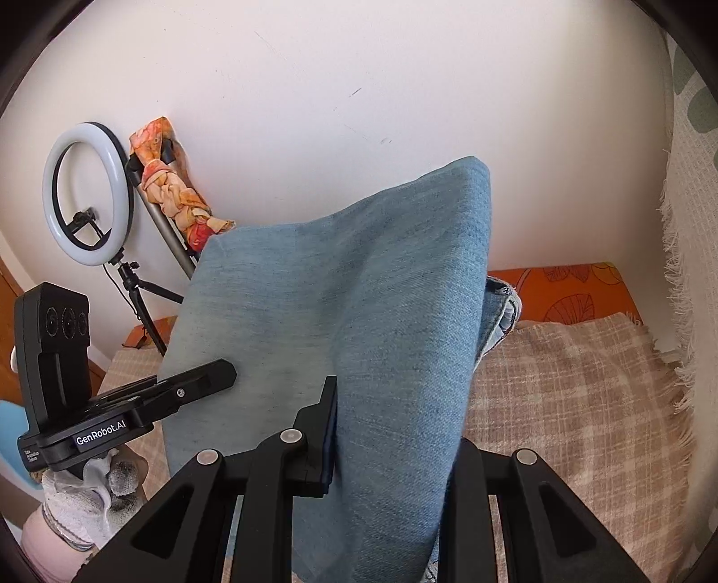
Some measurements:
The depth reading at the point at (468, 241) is three inches.
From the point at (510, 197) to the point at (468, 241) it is seven inches.
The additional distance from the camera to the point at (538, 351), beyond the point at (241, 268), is two inches.
